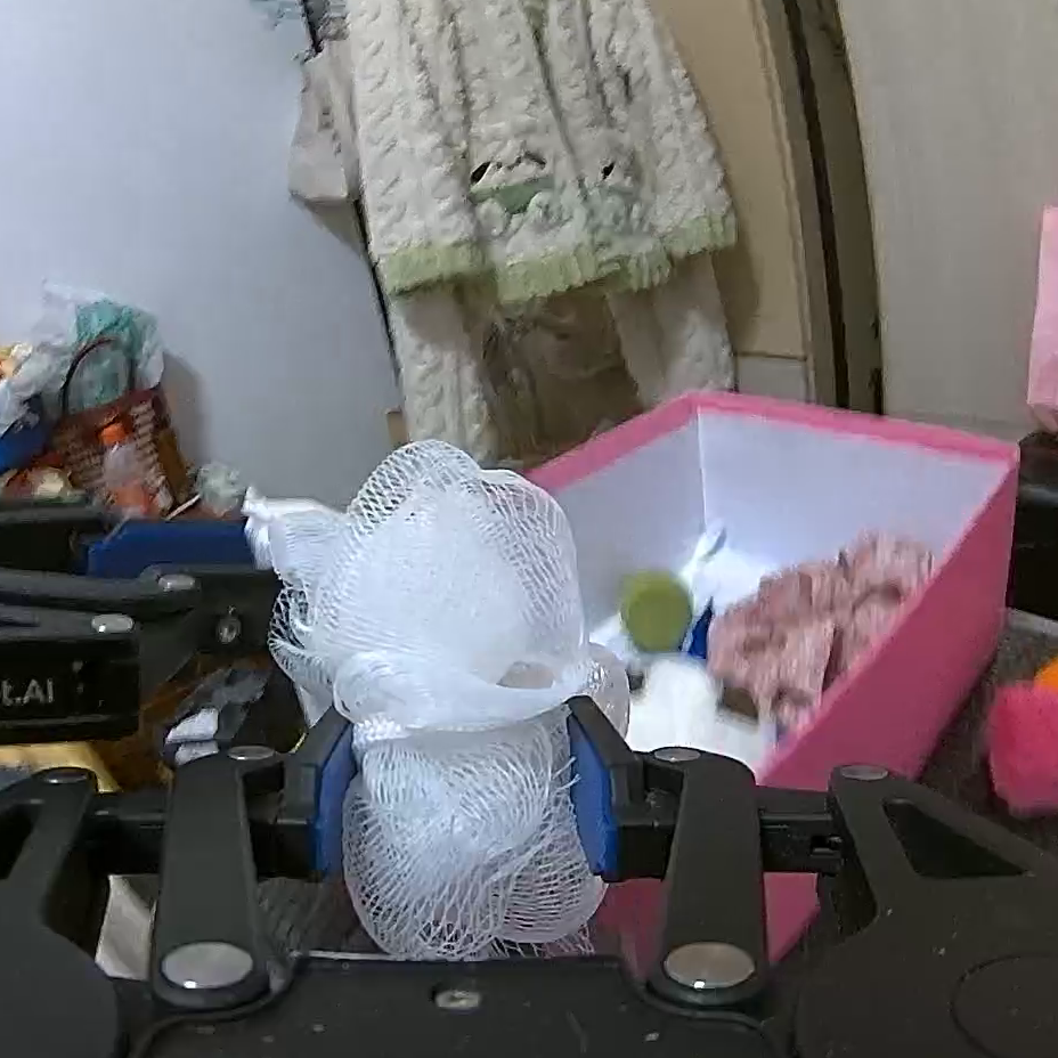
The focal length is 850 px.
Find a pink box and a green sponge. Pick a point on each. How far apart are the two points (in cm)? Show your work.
Pink box: pixel (795, 482), depth ≈ 44.7 cm
Green sponge: pixel (654, 601), depth ≈ 43.4 cm
Difference across the image ≈ 10.6 cm
Depth difference = 44.7 - 43.4 = 1.3 cm
Distance = √(difference across the image² + depth difference²) = √(10.6² + 1.3²) = 10.7 cm
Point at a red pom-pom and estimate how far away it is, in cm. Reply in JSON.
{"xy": [1054, 749], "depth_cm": 26.8}
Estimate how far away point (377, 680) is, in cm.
12.6
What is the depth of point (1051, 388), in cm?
77.5
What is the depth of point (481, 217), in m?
1.03
